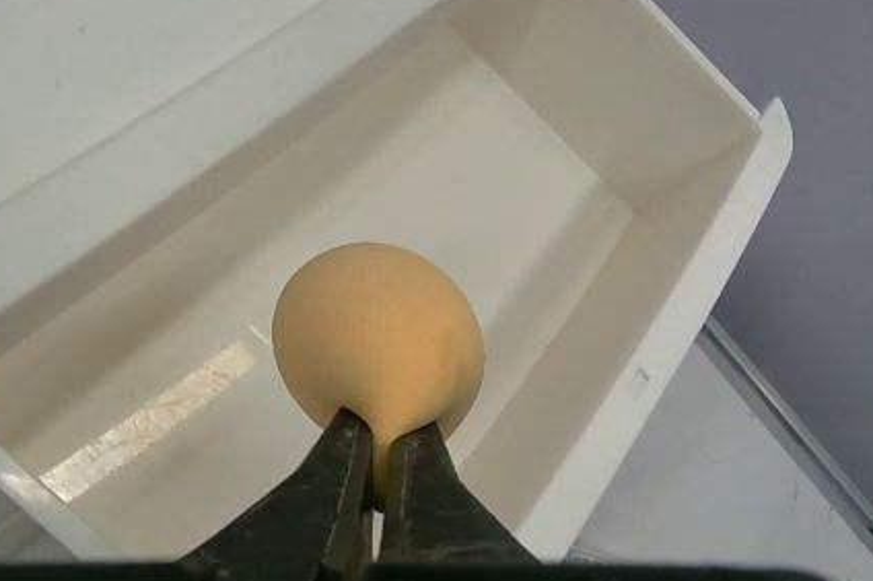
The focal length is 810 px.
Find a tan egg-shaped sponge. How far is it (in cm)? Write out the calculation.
Position in the image: (377, 332)
Edges: (311, 415), (448, 278)
Size in the image = √((448 − 311)² + (415 − 278)²) = 194 px
Real size ≈ 3.6 cm
Depth = focal length × real size / size in the image = 810 × 3.6 / 194 = 15.0 cm
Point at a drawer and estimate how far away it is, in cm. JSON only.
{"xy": [546, 145], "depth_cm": 31.8}
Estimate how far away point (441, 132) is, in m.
0.297
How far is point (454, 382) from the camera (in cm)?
14.2
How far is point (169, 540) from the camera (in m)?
0.215
